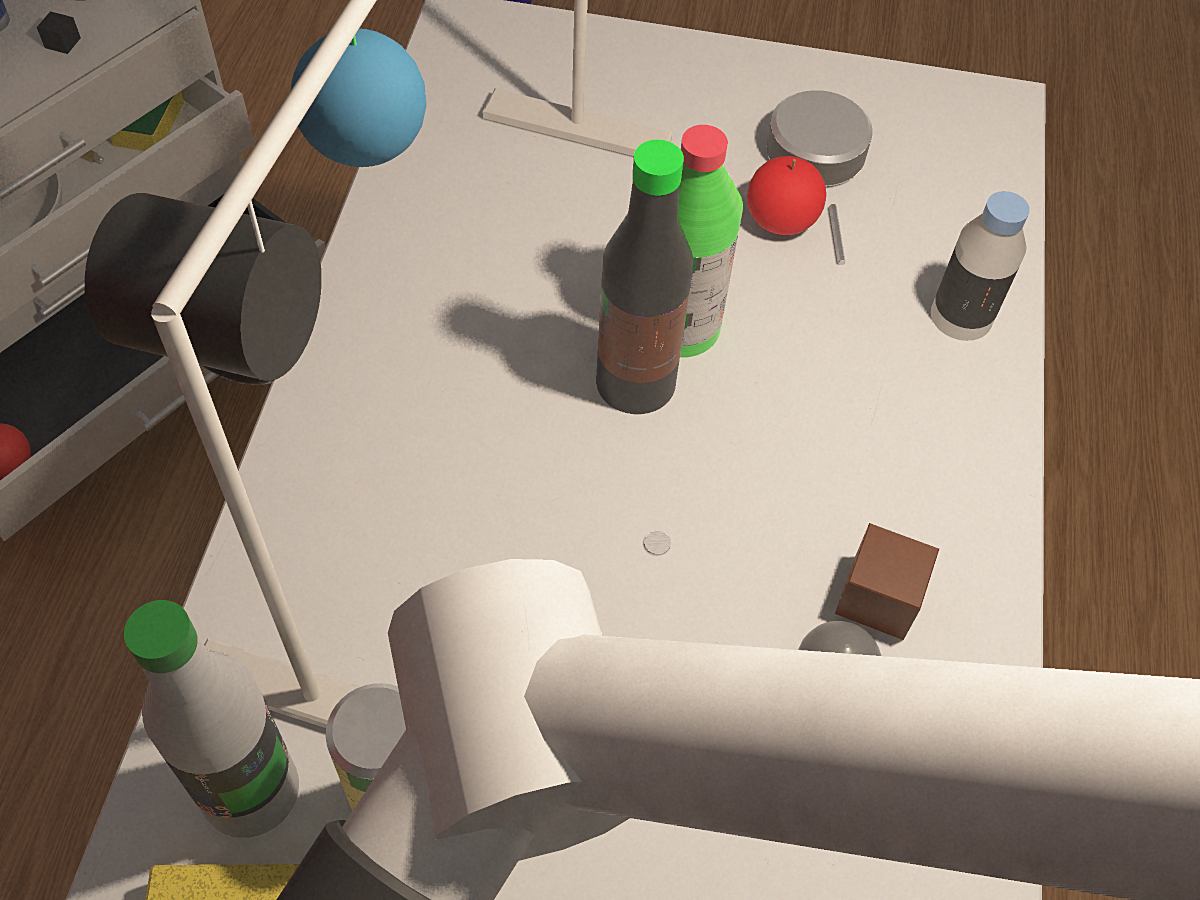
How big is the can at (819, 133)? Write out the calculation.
Physical size ≈ 8.6 cm
Opposite edges: (773, 111), (866, 155)
Size in the image = √((866 - 773)² + (155 - 111)²) = 103 px
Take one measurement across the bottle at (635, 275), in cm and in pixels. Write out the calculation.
Physical size ≈ 5.8 cm
Opposite edges: (602, 273), (690, 280)
Size in the image = √((690 - 602)² + (280 - 273)²) = 88 px
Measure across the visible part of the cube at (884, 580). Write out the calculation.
Physical size ≈ 4.9 cm
Opposite edges: (851, 568), (924, 595)
Size in the image = √((924 - 851)² + (595 - 568)²) = 78 px
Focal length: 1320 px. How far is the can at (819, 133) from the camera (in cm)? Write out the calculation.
Depth = focal length · physical size / size in the image = 1320 · 8.6 / 103 = 110.2 cm
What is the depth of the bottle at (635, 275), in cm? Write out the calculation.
Depth = focal length · physical size / size in the image = 1320 · 5.8 / 88 = 87.0 cm
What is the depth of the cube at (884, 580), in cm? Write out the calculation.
Depth = focal length · physical size / size in the image = 1320 · 4.9 / 78 = 82.9 cm
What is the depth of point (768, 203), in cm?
103.1
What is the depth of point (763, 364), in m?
0.999
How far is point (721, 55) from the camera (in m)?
1.185
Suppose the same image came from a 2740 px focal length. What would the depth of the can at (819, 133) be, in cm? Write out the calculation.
Depth = focal length · physical size / size in the image = 2740 · 8.6 / 103 = 228.8 cm
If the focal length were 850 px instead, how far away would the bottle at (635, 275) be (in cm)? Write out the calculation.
Depth = focal length · physical size / size in the image = 850 · 5.8 / 88 = 56.0 cm
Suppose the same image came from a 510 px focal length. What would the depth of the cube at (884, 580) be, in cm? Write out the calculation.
Depth = focal length · physical size / size in the image = 510 · 4.9 / 78 = 32.0 cm
